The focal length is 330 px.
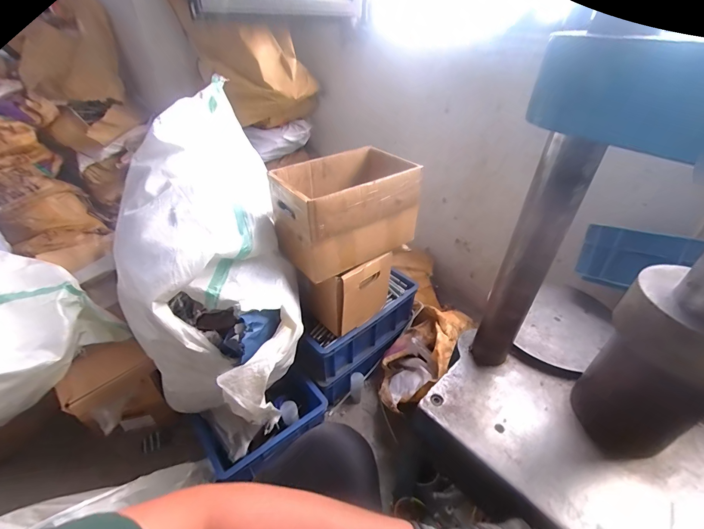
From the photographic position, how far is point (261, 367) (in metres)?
0.591

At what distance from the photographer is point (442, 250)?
1.307m

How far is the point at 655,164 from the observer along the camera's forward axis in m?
0.738

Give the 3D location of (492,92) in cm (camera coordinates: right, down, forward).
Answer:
(40.7, -49.9, 94.5)

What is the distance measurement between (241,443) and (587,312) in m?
0.880

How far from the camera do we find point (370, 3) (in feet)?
3.672

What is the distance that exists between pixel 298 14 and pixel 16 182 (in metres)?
1.223

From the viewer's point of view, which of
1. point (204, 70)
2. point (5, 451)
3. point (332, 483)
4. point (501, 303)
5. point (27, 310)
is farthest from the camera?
point (204, 70)

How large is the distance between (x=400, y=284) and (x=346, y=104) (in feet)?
2.760

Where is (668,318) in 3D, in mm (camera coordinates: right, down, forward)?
(360, 62, 371)

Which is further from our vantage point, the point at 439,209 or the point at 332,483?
the point at 439,209

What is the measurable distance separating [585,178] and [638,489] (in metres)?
0.441

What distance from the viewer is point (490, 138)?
997 mm

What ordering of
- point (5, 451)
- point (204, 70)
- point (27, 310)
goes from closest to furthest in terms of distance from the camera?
point (27, 310), point (5, 451), point (204, 70)

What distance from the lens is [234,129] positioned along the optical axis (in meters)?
0.943

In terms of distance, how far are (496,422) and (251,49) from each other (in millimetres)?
1278

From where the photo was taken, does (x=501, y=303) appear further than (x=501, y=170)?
No

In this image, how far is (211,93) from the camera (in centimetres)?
86.1

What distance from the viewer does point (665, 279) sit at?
16.45 inches

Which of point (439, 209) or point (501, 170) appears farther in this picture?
point (439, 209)

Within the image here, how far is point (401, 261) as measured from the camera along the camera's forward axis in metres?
1.232

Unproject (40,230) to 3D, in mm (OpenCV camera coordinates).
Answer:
(-1283, -141, 1341)

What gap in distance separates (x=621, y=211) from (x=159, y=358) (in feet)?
3.746
